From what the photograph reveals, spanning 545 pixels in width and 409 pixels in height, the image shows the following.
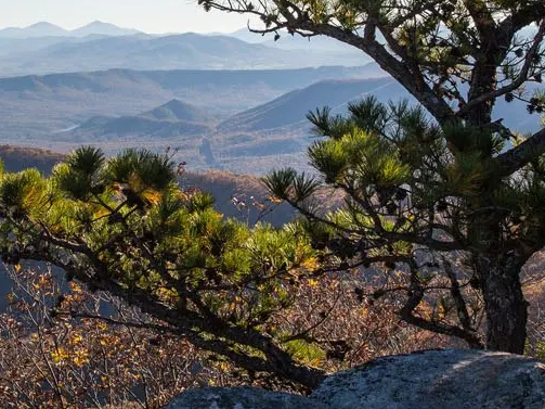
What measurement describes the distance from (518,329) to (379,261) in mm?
1084

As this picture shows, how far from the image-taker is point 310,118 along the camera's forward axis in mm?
4639

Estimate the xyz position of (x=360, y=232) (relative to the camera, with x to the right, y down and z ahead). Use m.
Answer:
(0.49, 0.15, 4.66)

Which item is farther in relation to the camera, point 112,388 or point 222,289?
point 112,388

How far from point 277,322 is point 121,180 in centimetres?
277

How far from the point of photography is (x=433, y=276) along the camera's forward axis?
5.84 m

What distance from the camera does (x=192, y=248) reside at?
466 cm

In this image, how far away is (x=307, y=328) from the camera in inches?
303

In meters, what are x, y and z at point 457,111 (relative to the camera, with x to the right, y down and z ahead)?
(1.20, -0.63, 5.32)

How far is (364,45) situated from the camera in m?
5.32

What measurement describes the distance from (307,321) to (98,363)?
2.46 m

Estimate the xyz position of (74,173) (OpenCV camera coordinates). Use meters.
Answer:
(-1.11, -0.17, 4.20)

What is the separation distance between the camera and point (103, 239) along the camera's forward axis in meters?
4.67

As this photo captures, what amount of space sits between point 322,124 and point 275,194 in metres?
0.52

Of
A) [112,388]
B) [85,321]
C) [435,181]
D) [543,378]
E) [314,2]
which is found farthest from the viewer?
[85,321]

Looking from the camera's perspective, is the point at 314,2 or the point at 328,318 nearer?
the point at 314,2

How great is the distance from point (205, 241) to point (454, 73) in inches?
95.9

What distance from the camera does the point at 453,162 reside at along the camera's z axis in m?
4.07

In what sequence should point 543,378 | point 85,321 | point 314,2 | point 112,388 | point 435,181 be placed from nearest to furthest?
point 543,378
point 435,181
point 314,2
point 112,388
point 85,321

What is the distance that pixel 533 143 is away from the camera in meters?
4.93

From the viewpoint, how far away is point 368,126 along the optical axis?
4.69 meters

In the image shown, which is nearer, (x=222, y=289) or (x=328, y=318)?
(x=222, y=289)

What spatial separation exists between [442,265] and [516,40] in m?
1.72
